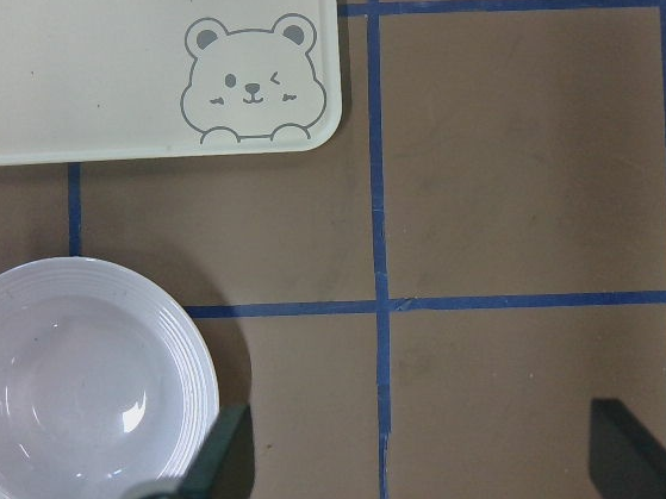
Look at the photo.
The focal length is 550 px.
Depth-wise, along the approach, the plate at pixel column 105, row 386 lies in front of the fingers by 27 cm.
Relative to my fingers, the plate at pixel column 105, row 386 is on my left.
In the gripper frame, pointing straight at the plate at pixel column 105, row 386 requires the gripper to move down.
